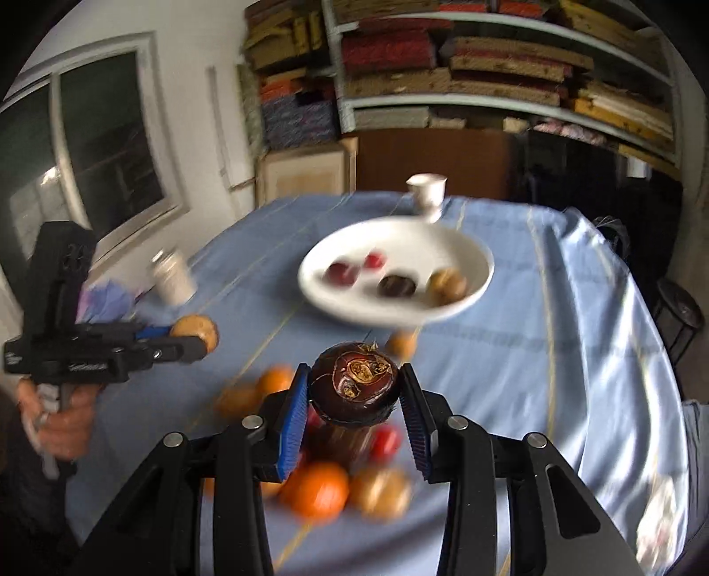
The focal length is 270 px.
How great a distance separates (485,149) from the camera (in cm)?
103.0

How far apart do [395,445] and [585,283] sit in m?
0.376

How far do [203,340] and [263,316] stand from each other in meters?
0.177

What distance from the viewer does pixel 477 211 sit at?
0.542m

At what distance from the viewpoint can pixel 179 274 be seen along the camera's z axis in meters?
0.379

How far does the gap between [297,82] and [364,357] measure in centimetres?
186.5

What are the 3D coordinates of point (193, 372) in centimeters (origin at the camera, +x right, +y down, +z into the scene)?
(-19.8, 8.6, 28.3)

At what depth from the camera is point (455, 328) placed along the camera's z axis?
0.293 m

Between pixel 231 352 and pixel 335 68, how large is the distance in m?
1.481

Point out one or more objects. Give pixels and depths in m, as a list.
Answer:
- dark fruit [355,381]: 0.108 m
- white plate [481,266]: 0.336 m

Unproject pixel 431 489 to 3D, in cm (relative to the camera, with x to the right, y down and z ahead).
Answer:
(5.6, 14.1, 16.4)

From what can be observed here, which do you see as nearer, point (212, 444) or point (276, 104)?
point (212, 444)

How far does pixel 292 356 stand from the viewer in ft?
0.956

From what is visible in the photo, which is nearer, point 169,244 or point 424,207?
point 424,207

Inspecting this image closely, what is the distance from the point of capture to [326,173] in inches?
53.54

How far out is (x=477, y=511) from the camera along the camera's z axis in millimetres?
42

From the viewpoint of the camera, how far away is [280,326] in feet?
1.087

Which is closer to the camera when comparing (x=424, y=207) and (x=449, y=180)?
(x=424, y=207)
